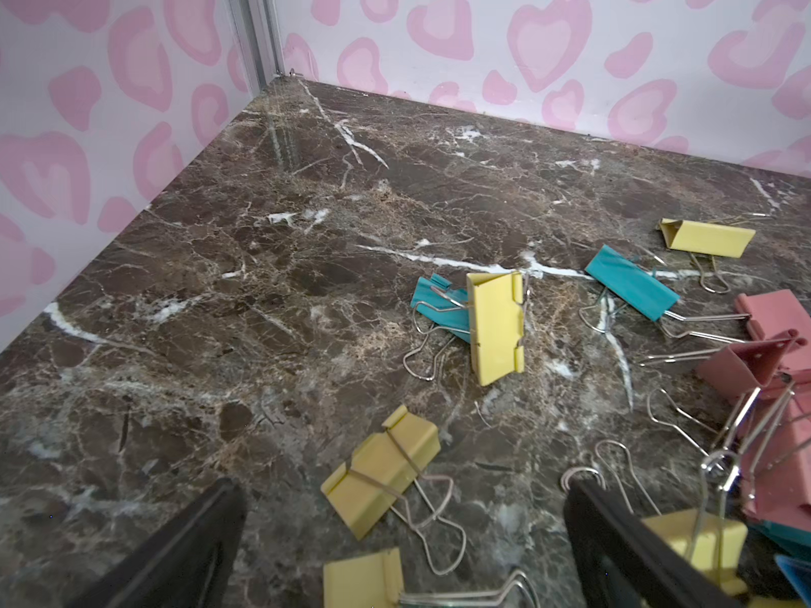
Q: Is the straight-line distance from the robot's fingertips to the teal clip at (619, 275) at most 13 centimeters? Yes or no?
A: no
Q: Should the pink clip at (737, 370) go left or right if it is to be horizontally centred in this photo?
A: left
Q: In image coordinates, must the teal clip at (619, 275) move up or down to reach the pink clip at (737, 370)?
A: down
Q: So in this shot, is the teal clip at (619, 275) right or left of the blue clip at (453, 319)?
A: right
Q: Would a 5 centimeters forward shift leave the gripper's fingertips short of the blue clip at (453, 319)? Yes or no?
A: yes
